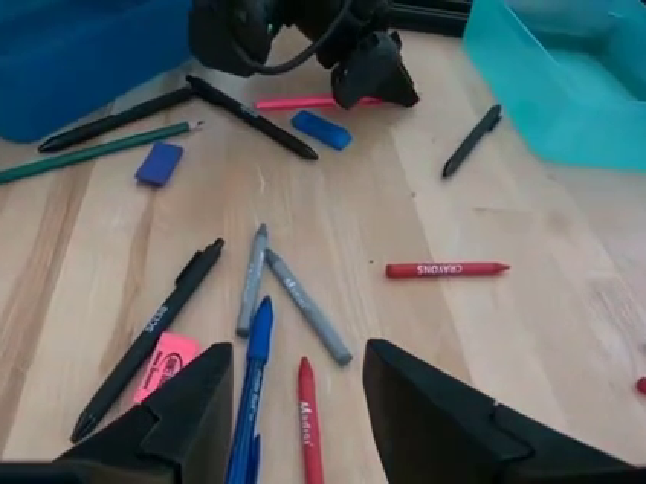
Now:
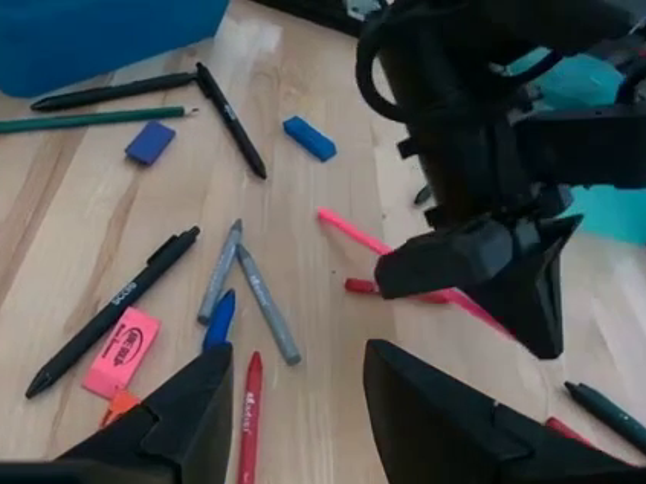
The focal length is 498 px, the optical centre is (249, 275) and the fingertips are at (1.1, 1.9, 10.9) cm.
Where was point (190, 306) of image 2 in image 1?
[227, 321]
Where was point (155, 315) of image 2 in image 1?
[191, 336]
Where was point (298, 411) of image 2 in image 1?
[360, 414]
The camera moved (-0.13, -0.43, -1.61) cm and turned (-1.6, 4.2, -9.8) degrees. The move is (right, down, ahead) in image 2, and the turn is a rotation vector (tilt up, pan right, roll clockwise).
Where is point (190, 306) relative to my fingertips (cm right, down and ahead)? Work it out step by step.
Match in image 1: (227, 321)
Lens distortion: small
With the camera's turn undone = (227, 321) rotated by (1.6, -4.2, 9.8) degrees = (184, 300)
Disparity in x = 184 - 190 = -6 px, too small to triangulate
Depth: about 29.2 cm
Right of the camera = (x - centre x) * depth / focal length = (190 - 249) * 29.2 / 498 = -3.5 cm
Down from the camera = (y - centre y) * depth / focal length = (306 - 275) * 29.2 / 498 = 1.8 cm
Offset = (right, down, depth) - fingertips = (-3.5, 1.8, 29.2) - (1.1, 1.9, 10.9) = (-4.6, -0.1, 18.3) cm
Would closing now pinch that exact spot? no
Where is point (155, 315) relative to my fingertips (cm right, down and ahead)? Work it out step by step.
Match in image 1: (191, 336)
Lens distortion: small
With the camera's turn undone = (191, 336) rotated by (1.6, -4.2, 9.8) degrees = (146, 309)
Disparity in x = 146 - 155 = -9 px, too small to triangulate
Depth: about 28.2 cm
Right of the camera = (x - centre x) * depth / focal length = (155 - 249) * 28.2 / 498 = -5.3 cm
Down from the camera = (y - centre y) * depth / focal length = (315 - 275) * 28.2 / 498 = 2.3 cm
Offset = (right, down, depth) - fingertips = (-5.3, 2.3, 28.2) - (1.1, 1.9, 10.9) = (-6.4, 0.4, 17.3) cm
Would closing now pinch that exact spot? no
